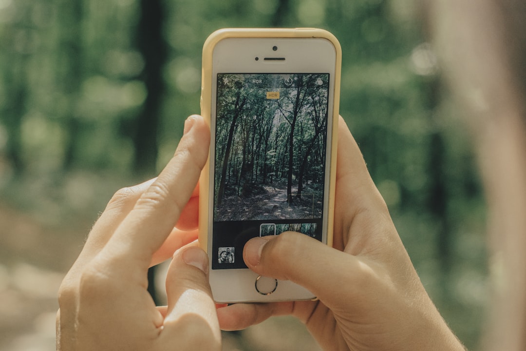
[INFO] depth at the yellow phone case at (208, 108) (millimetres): 300
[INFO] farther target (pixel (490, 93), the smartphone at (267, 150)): pixel (490, 93)
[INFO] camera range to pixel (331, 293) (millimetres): 274
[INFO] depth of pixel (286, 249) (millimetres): 282
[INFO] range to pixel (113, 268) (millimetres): 249
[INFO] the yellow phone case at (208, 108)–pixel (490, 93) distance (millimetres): 242
